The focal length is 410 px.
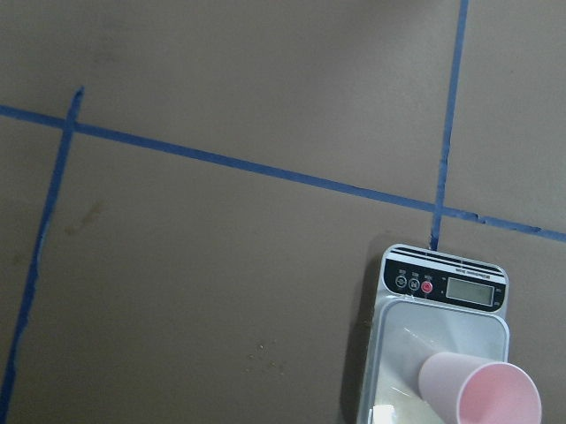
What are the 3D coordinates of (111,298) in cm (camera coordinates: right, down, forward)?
(-16.7, 8.2, 40.1)

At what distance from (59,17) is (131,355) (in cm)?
34.7

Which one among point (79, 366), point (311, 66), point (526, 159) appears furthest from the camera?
point (526, 159)

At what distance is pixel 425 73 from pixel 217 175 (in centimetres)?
26.9

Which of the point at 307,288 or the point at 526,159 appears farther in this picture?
the point at 526,159

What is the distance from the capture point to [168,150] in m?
0.422

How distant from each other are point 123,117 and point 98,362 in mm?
242

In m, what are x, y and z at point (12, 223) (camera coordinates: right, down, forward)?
(-0.259, 0.008, 0.392)

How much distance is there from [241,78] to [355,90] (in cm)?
12.7

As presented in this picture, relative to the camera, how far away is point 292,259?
0.434m

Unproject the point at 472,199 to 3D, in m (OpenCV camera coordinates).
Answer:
(0.219, -0.018, 0.475)

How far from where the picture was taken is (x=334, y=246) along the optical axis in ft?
1.452

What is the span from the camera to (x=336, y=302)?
1.435ft

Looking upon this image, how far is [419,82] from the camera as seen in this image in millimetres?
477

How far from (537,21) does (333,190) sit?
34.5 cm

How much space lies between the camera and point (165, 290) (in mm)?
410

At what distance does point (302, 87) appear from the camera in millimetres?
452

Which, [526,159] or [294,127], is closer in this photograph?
[294,127]

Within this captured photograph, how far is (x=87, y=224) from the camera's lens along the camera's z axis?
0.403 m

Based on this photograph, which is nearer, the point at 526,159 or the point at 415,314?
the point at 415,314

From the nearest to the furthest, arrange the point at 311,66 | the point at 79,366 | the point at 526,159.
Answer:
the point at 79,366
the point at 311,66
the point at 526,159

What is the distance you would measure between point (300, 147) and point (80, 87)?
0.231 m

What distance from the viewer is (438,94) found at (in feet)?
1.572
